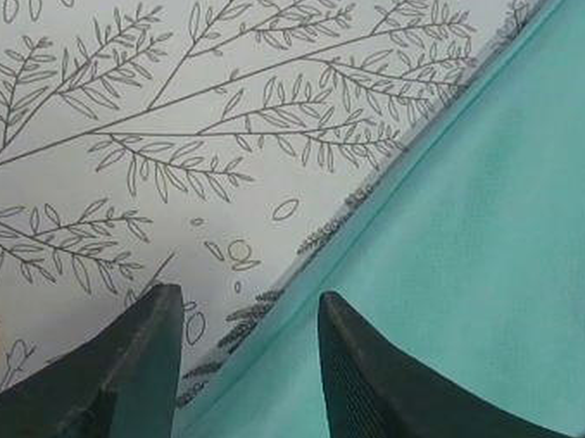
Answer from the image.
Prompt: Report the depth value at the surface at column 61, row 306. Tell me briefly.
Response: That's 16.6 cm.

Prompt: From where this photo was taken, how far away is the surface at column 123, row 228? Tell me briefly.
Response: Around 16.8 cm.

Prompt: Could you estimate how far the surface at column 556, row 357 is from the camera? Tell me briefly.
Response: Estimated at 21.7 cm.

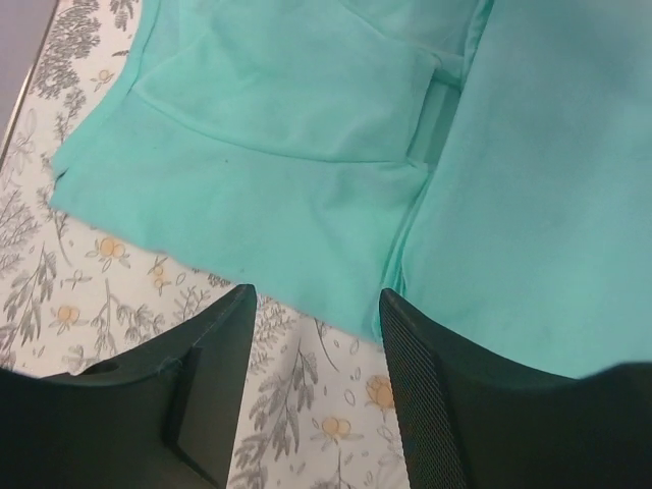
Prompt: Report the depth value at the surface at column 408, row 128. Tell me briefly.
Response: That's 24.5 cm.

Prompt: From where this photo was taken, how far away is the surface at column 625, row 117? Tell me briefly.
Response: Around 22.3 cm.

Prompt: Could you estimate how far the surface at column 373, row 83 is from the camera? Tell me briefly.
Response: Estimated at 25.0 cm.

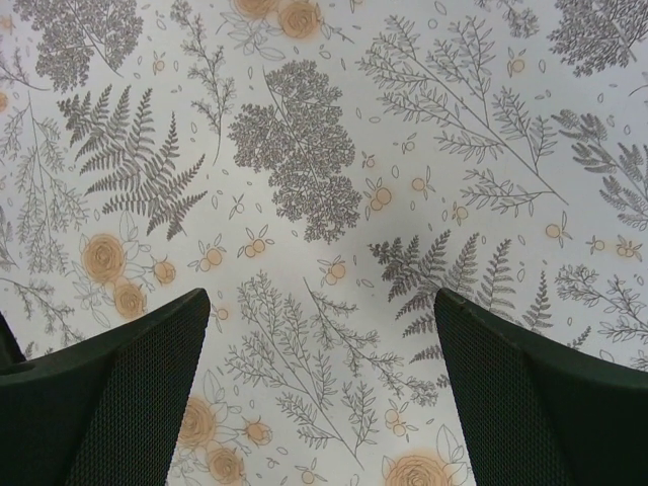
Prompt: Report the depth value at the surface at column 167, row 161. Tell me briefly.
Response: That's 30.6 cm.

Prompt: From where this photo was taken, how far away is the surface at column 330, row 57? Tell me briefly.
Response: Around 27.7 cm.

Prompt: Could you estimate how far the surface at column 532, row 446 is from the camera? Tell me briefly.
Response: Estimated at 8.0 cm.

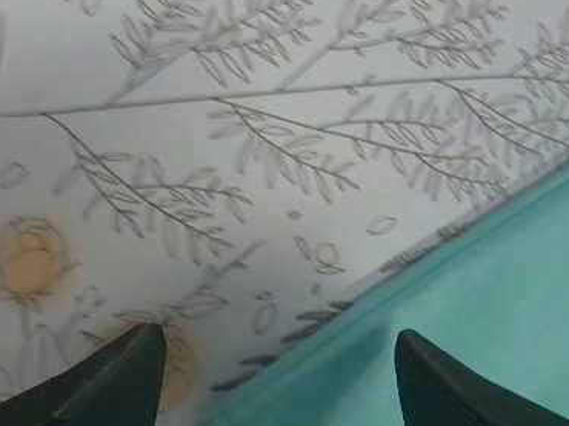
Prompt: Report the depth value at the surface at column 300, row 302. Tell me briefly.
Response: That's 16.0 cm.

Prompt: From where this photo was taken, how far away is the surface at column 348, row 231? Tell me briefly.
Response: Around 16.0 cm.

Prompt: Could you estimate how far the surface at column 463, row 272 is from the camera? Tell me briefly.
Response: Estimated at 16.9 cm.

